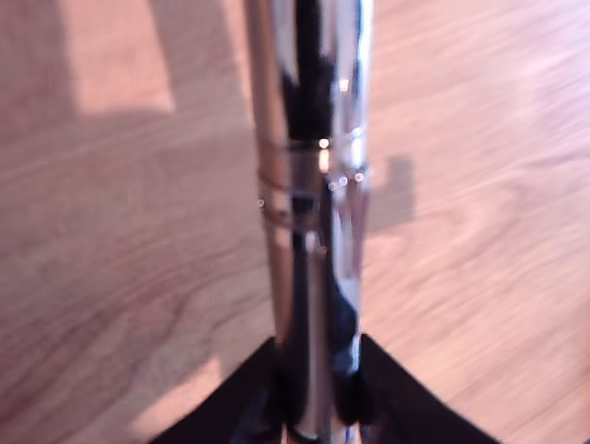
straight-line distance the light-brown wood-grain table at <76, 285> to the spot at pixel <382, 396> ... 80 millimeters
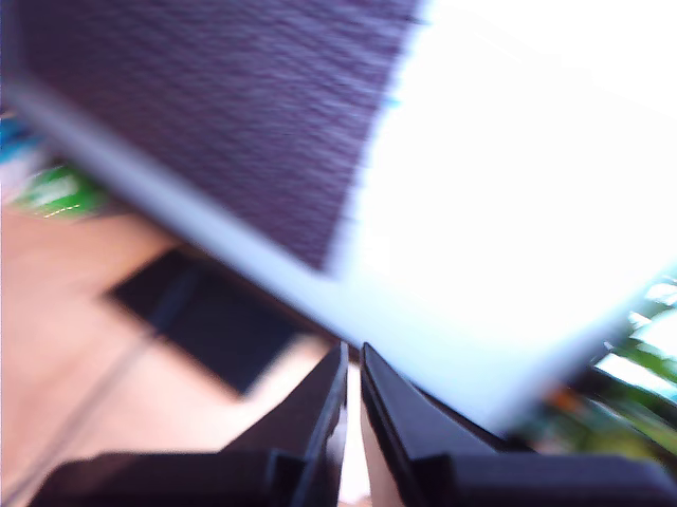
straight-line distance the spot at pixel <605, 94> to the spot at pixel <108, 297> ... 464 millimeters
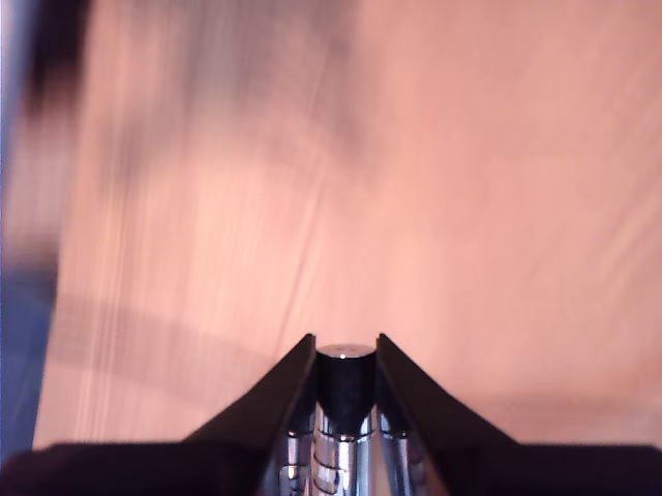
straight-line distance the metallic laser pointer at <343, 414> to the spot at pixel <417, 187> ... 160 millimeters
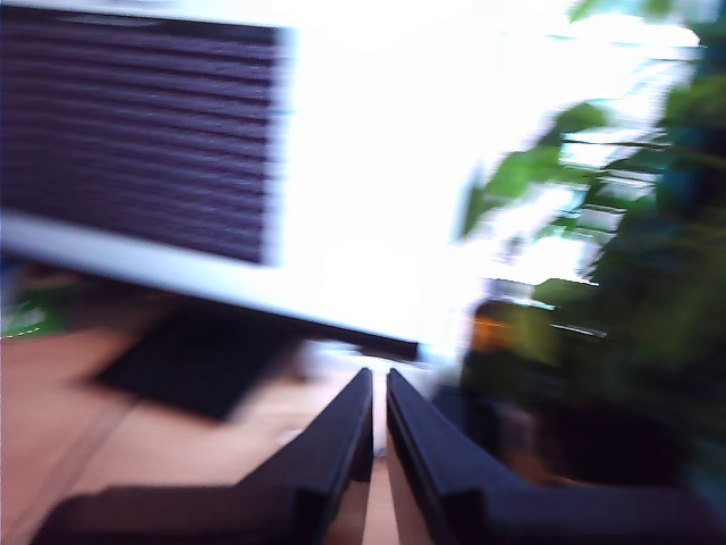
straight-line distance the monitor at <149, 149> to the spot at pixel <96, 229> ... 115 millimeters
